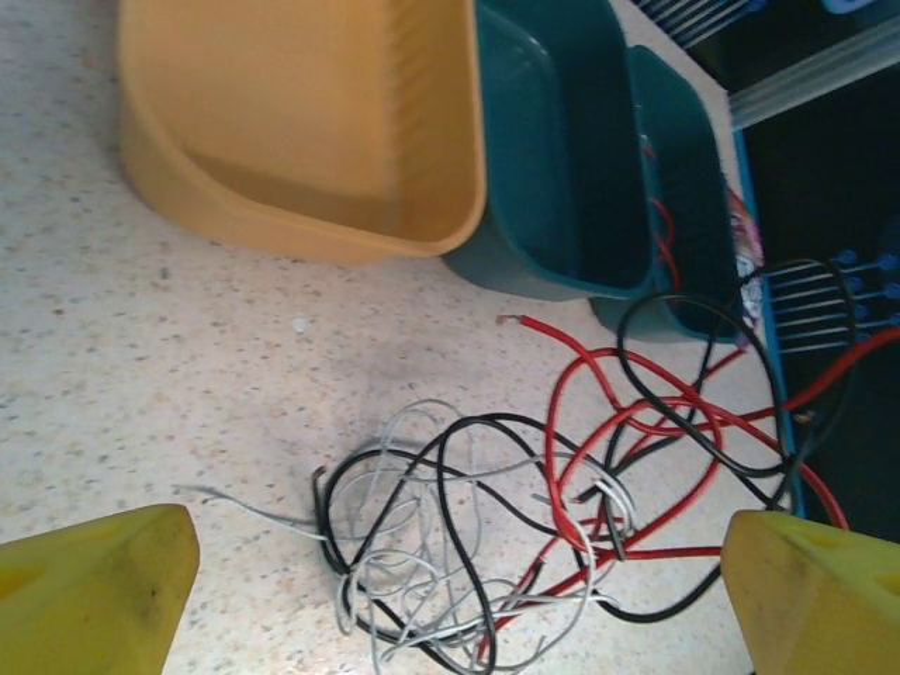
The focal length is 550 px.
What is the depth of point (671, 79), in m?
0.484
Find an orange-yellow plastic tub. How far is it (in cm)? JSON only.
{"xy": [307, 130], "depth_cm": 28.6}
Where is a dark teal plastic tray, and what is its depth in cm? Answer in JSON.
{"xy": [564, 231], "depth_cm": 42.2}
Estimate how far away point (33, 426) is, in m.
0.191
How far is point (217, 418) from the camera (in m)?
0.234
